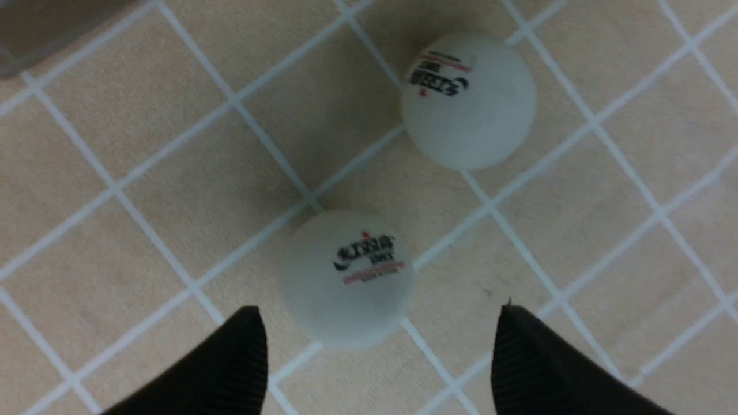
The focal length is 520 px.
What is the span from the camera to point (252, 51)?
173 mm

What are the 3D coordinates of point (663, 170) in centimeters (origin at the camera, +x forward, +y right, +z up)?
(19.2, 10.7, 1.6)

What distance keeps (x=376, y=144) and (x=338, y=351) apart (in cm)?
7.2

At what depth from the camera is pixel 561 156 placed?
7.35 inches

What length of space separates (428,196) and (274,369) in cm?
7.8

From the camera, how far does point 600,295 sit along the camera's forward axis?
189 millimetres

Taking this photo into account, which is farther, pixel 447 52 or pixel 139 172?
pixel 139 172

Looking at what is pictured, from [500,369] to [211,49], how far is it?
132 mm

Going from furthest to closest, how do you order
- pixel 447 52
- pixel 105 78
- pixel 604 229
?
1. pixel 604 229
2. pixel 105 78
3. pixel 447 52

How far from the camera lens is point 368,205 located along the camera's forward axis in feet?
0.58

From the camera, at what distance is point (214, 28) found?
17.1 cm

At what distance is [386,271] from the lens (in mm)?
141

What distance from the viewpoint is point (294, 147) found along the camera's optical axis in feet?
0.57

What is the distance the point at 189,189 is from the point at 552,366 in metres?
0.13

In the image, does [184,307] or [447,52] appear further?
[184,307]

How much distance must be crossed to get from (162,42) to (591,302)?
6.77 inches

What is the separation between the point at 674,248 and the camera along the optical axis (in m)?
0.19

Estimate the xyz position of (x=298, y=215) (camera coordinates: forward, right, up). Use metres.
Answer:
(0.175, -0.025, -0.001)

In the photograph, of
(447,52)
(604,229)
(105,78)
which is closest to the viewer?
(447,52)

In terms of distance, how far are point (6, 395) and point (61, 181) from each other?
70 mm

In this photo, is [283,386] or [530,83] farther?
[283,386]

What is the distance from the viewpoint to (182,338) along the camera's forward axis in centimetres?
17.1

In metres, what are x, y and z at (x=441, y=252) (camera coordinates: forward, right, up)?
(0.181, 0.025, -0.013)
